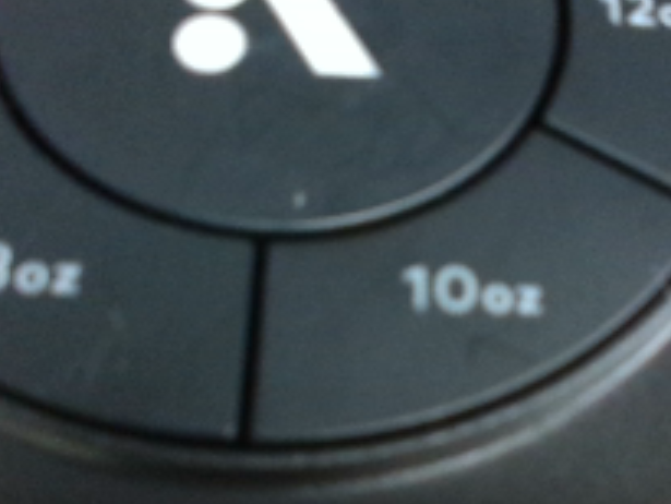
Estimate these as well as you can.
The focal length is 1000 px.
Check: the spot at (243, 178) nearer than 41 mm to camera? Yes or no? Answer: No.
Has the spot at (312, 139) got more than 30 mm of space between it and the camera? Yes or no? Answer: Yes.
I'd like the distance from the camera to the spot at (495, 319). Measure in millimetres. Number only. Answer: 61
